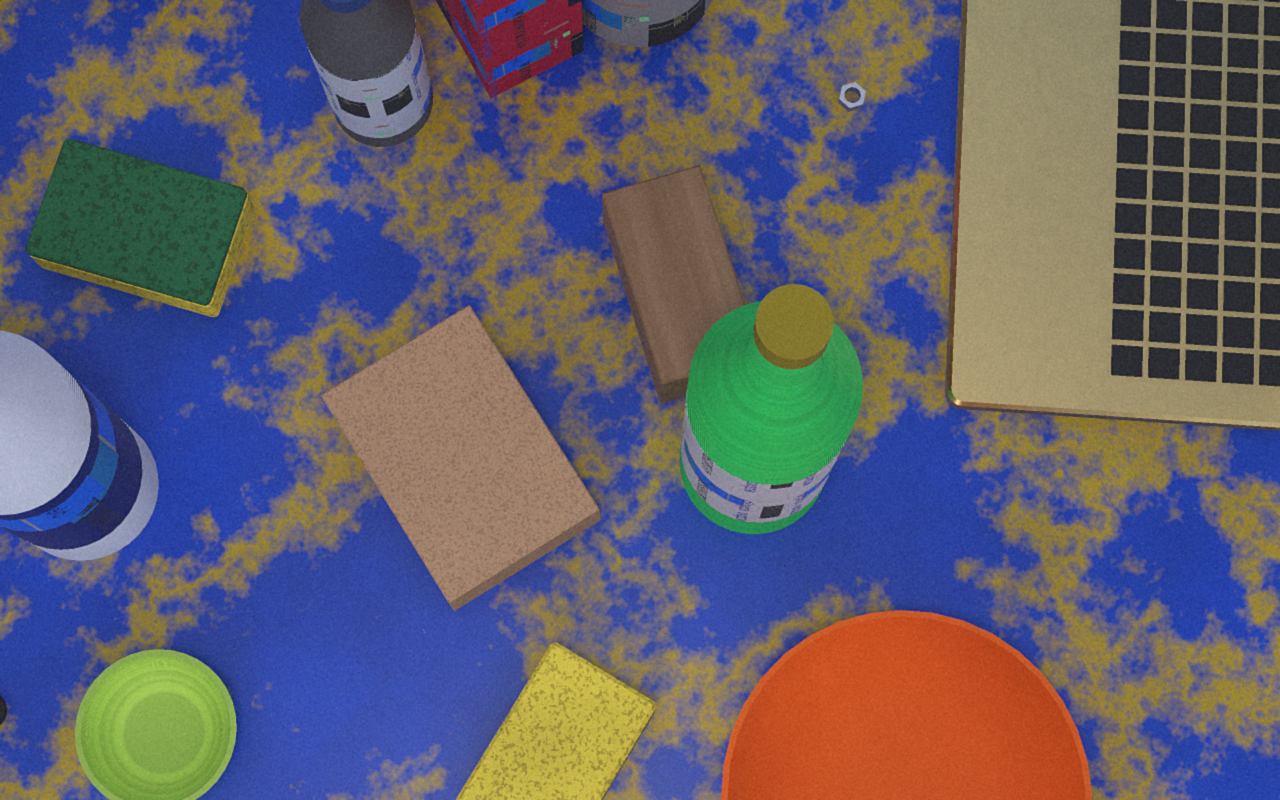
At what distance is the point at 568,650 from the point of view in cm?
112.5

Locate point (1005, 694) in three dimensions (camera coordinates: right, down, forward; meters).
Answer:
(0.180, 0.145, 1.128)

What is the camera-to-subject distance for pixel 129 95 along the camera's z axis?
3.977 ft

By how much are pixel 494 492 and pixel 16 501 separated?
0.243m

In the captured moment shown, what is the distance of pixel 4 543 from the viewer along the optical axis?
1.163 m

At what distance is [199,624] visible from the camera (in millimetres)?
1155

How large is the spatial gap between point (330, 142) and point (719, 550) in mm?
298

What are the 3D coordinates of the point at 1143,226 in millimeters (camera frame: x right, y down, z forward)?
(262, -90, 1186)

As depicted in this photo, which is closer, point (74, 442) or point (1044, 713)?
point (74, 442)

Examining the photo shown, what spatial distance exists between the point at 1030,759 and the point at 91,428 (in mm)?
479

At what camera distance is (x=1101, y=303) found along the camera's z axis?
1179 millimetres

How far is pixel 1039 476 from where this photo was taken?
1.172 meters

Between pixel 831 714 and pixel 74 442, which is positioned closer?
pixel 74 442

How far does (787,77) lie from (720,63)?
36mm

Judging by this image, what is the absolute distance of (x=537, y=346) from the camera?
3.888 ft

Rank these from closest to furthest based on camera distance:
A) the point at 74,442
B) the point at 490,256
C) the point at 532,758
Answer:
the point at 74,442
the point at 532,758
the point at 490,256

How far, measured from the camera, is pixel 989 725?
1.136 meters
